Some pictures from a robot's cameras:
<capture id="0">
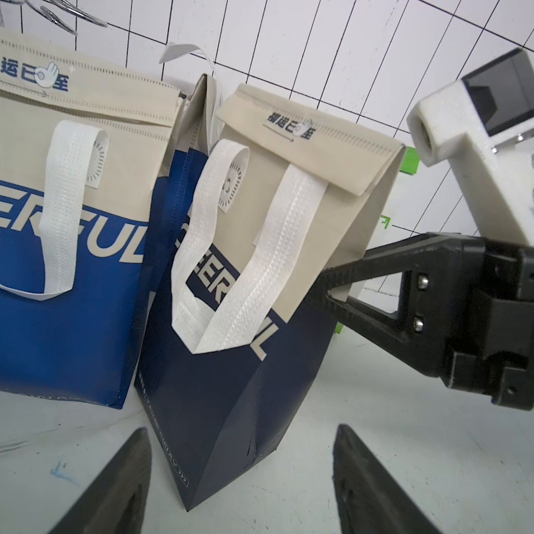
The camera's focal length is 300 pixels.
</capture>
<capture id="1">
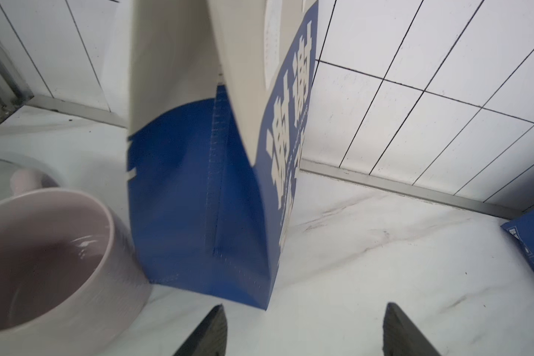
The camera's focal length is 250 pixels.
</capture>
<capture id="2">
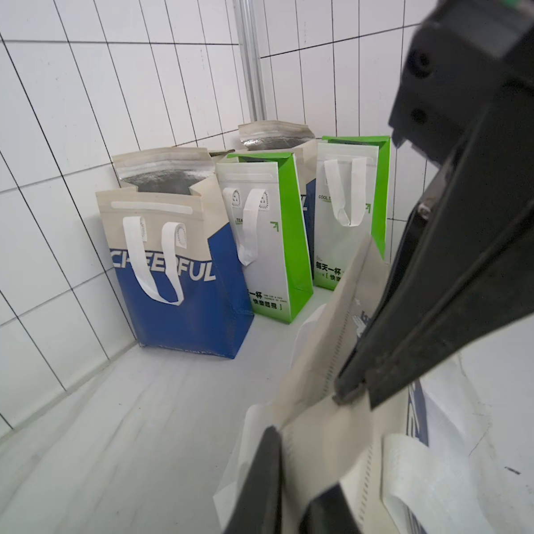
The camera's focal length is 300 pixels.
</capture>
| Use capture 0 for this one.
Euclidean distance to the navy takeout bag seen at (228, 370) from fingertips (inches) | 4 |
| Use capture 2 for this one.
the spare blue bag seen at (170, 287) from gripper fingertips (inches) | 16 |
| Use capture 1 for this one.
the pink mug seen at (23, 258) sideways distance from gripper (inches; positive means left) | 8 |
